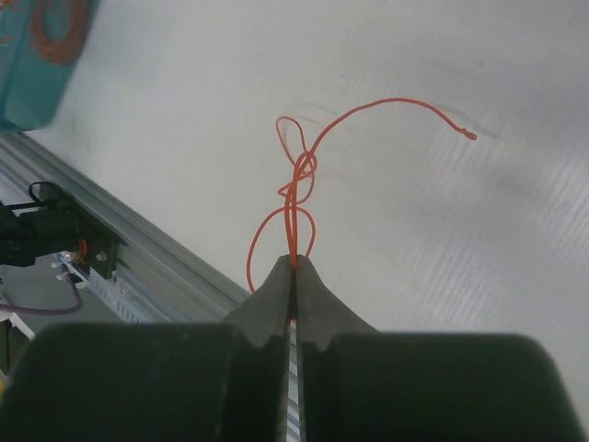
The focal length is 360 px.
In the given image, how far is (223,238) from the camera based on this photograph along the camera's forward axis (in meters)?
0.38

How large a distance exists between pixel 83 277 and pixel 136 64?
0.34 metres

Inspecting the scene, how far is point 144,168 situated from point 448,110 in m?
0.34

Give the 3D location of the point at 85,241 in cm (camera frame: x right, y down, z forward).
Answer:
(-30.6, 2.9, 50.7)

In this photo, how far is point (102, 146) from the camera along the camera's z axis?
472 millimetres

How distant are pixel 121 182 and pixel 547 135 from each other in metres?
0.45

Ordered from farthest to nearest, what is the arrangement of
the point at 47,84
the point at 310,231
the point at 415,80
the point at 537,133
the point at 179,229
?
the point at 47,84
the point at 179,229
the point at 310,231
the point at 415,80
the point at 537,133

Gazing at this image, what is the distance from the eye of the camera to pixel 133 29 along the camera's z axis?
404 millimetres

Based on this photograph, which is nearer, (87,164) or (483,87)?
(483,87)

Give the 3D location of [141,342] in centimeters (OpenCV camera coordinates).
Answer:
(-1.5, 1.1, 3.3)

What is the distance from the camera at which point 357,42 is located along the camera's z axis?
0.914 feet

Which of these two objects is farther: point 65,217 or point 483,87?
point 65,217

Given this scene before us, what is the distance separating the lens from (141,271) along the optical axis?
468mm

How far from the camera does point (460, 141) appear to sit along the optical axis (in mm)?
253

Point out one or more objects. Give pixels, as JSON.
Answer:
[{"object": "red cable", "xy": [304, 170]}]

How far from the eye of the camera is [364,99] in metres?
0.28

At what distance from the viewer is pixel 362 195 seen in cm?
29.6

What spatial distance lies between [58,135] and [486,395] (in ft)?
2.10
